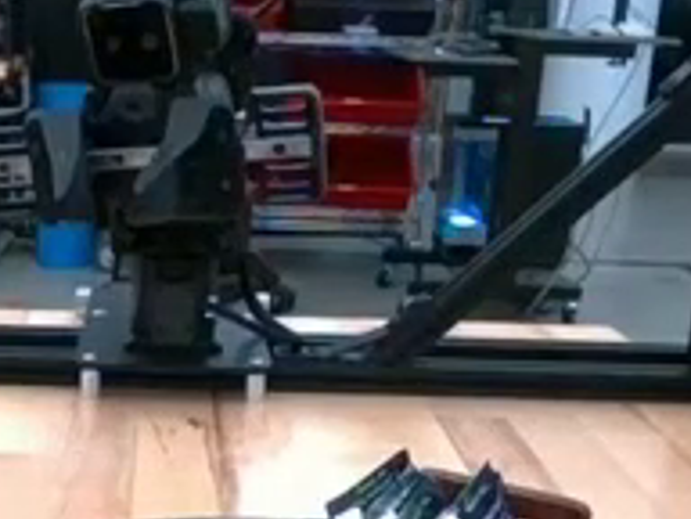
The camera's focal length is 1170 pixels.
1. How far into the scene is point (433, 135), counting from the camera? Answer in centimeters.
About 413.6 centimeters from the camera.
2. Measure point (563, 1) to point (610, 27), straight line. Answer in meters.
Around 0.186 meters.
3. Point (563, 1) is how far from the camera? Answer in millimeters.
Roughly 4410 millimeters.
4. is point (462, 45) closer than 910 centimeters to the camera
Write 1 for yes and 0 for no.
1
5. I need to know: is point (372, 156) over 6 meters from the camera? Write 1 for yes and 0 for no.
0
